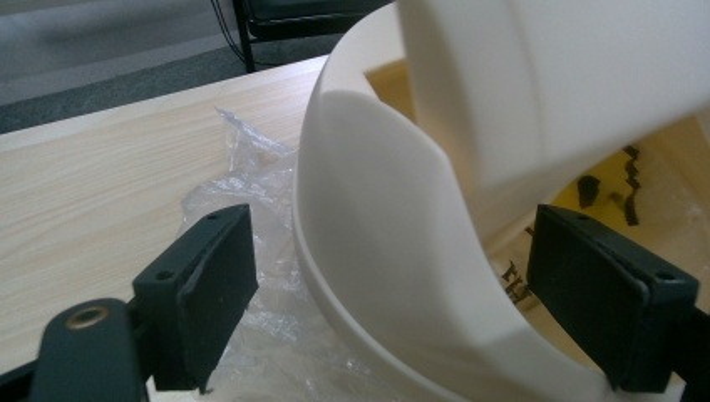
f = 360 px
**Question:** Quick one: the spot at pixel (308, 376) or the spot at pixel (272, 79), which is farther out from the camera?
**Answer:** The spot at pixel (272, 79) lies farther out.

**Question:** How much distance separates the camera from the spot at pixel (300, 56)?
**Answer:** The depth is 1271 millimetres.

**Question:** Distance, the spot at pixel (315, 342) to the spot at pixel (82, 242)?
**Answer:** Approximately 170 millimetres.

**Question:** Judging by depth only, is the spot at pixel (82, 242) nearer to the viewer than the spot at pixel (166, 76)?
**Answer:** yes

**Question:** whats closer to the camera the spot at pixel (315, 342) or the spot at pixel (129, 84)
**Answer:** The spot at pixel (315, 342), by the look of it.

